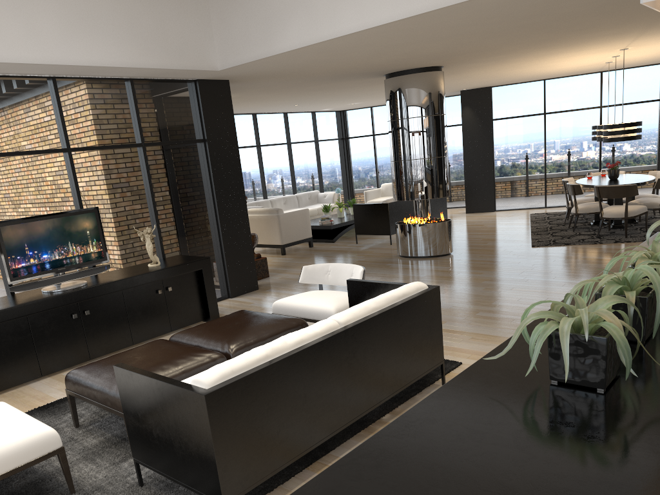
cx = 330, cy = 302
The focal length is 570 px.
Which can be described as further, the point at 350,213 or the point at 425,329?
the point at 350,213

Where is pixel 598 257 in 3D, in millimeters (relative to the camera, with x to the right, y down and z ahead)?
(3572, -592, 7570)

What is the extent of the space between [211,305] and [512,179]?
8925 mm

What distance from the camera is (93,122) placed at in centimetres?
604

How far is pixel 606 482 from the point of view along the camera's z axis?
3.53 feet

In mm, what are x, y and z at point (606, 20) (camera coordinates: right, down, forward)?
(2879, -2930, 5931)

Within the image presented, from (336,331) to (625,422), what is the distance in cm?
203

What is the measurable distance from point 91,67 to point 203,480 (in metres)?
4.40

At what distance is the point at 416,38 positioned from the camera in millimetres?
5768

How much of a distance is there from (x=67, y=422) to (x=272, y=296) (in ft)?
11.7

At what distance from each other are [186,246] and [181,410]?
15.2ft

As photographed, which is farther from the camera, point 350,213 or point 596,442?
point 350,213

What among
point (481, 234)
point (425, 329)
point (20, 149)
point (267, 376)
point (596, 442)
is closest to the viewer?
point (596, 442)

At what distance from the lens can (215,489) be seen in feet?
8.77

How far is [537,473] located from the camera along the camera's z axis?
1.13 meters

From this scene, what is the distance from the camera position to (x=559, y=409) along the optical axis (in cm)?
137

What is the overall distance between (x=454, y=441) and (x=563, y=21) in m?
5.79

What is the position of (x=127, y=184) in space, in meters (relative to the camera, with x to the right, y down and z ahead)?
(-2.27, -1.32, 6.38)

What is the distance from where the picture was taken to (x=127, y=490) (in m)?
3.20

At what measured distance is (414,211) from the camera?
8808 mm

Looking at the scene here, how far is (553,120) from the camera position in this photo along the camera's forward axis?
12.3m

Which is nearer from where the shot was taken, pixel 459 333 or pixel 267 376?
pixel 267 376

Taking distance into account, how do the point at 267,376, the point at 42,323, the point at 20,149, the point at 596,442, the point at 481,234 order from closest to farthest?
the point at 596,442 → the point at 267,376 → the point at 42,323 → the point at 20,149 → the point at 481,234
